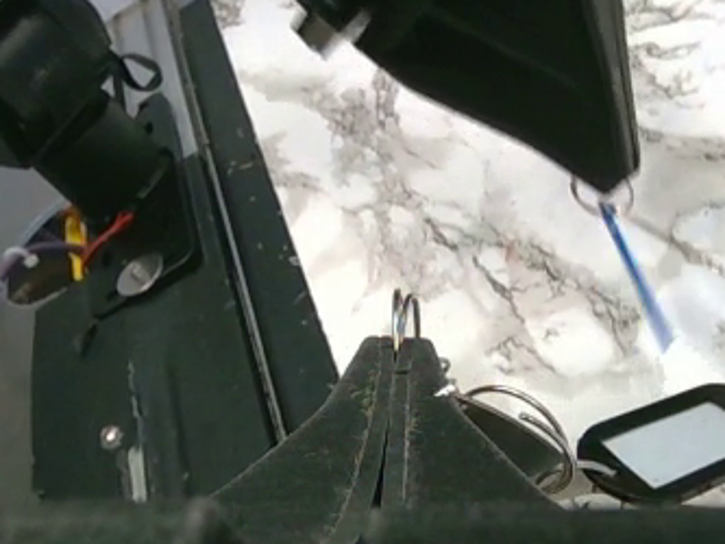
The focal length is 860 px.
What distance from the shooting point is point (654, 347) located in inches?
11.97

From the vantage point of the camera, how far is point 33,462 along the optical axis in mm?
440

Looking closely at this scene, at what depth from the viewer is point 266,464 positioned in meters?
0.093

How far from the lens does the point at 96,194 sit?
0.517m

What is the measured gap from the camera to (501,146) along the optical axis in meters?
0.412

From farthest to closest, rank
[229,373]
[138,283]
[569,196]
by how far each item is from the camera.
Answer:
[138,283] → [229,373] → [569,196]

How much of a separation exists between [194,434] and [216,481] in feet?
0.106

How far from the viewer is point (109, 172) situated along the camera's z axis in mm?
512

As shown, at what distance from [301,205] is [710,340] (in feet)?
0.779

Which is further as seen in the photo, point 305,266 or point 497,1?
point 305,266

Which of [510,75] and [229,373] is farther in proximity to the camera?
[229,373]

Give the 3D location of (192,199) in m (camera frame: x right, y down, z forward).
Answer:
(-0.100, -0.044, 0.517)

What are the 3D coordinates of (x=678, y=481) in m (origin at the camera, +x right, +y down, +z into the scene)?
(0.055, 0.036, 0.145)

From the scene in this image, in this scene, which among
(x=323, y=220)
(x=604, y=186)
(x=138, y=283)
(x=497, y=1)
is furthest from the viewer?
(x=138, y=283)

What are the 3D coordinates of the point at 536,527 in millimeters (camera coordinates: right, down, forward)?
(7, 10, 34)

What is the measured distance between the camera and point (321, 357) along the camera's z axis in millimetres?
391

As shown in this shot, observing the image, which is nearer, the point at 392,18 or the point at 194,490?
the point at 392,18

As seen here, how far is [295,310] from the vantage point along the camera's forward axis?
0.419m

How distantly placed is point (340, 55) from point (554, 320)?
0.899ft

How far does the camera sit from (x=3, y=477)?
0.445 metres

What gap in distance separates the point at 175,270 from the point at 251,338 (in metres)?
0.076

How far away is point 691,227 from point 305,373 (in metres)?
0.178

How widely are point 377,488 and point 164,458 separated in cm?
32.8
